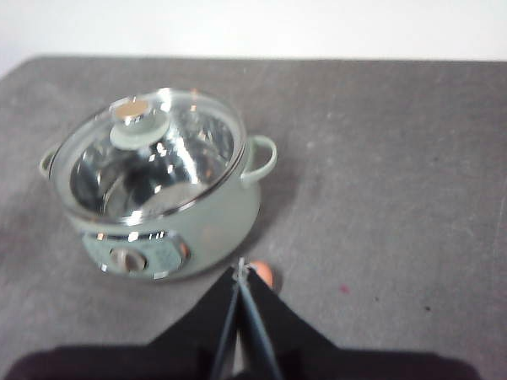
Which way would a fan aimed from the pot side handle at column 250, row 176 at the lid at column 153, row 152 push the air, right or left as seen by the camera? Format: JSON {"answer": "left"}
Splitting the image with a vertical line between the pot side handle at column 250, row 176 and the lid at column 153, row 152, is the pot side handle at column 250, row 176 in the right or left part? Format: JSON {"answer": "right"}
